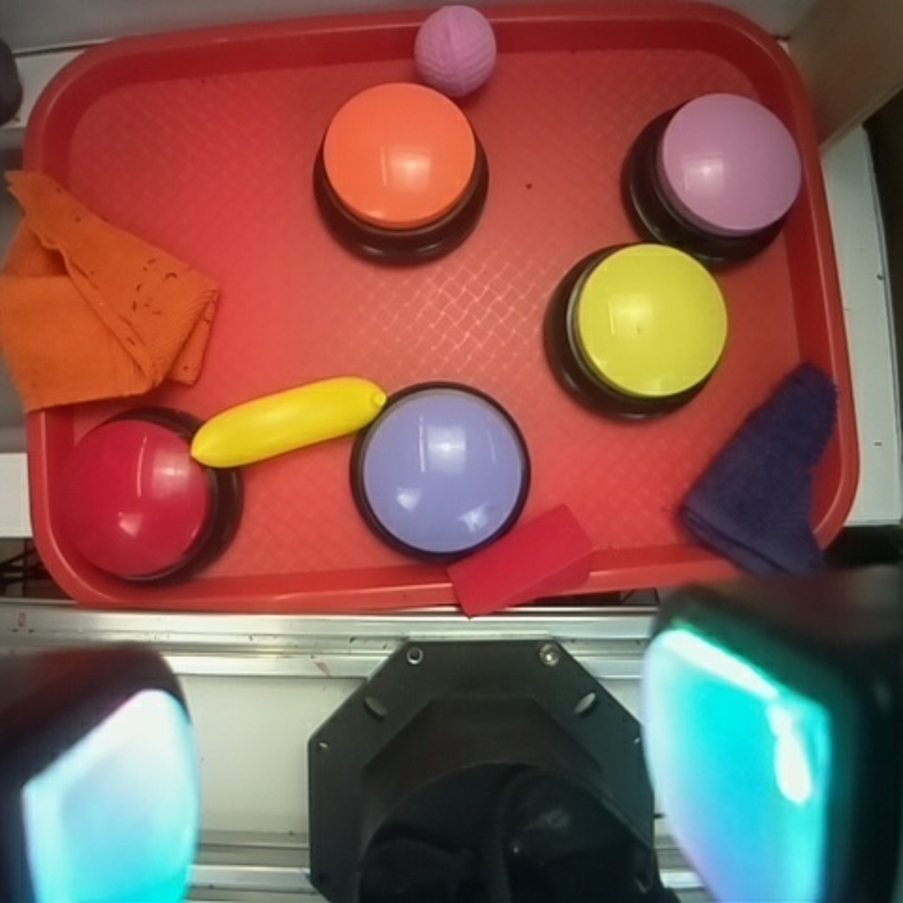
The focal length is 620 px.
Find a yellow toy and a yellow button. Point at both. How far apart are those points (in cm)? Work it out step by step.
Yellow toy: pixel (290, 424), depth: about 28.6 cm
Yellow button: pixel (646, 320), depth: about 28.3 cm
Offset in the image plane: about 17.0 cm
Depth offset = 28.6 - 28.3 = 0.3 cm
Distance = sqrt(offset in the image plane^2 + depth offset^2) = sqrt(17.0^2 + 0.3^2) = 17.0 cm
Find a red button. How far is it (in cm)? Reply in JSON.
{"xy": [134, 493], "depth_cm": 27.6}
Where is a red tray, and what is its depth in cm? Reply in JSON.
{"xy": [234, 170], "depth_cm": 31.7}
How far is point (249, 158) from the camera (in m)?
0.32
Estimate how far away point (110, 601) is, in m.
0.30
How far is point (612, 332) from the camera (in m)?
0.28
